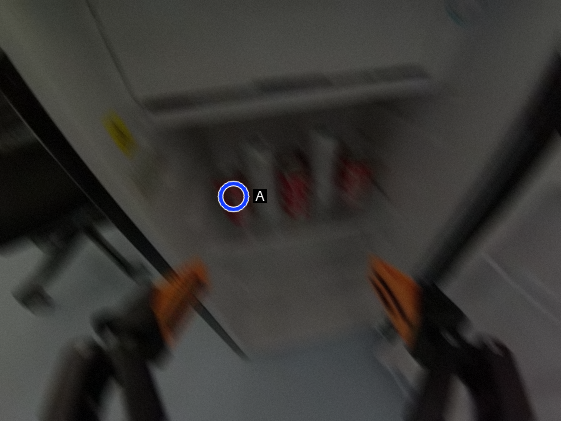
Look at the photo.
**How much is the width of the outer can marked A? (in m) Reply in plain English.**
Just about 0.054 meters.

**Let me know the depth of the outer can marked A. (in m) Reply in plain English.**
0.401 meters or so.

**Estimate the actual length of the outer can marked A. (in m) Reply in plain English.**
0.109 meters or so.

